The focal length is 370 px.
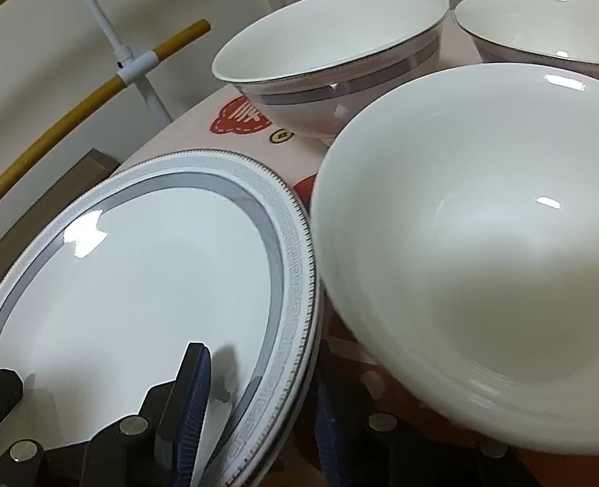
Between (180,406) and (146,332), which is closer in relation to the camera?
(180,406)

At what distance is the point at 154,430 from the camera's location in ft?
0.228

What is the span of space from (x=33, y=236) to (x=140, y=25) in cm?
83.2

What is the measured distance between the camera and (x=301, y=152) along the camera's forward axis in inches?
8.78

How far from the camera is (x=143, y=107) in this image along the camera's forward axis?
124.3 centimetres

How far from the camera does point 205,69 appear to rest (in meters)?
1.381

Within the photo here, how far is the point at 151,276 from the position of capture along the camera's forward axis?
16.4 cm

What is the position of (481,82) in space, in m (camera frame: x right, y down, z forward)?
(0.060, -0.051, 0.103)

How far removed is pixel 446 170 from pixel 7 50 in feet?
4.285

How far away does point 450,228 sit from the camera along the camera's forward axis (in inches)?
4.50

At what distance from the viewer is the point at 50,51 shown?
2.953 feet

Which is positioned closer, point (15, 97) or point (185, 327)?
point (185, 327)

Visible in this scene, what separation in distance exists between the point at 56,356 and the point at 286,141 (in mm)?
185

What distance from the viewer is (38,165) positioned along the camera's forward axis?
1032 mm

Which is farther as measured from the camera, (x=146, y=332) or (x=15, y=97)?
(x=15, y=97)

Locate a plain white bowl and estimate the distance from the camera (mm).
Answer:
(530, 272), 104 mm

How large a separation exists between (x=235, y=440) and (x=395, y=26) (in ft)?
0.671

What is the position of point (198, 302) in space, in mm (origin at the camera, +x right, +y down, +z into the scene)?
(-41, 24, 147)
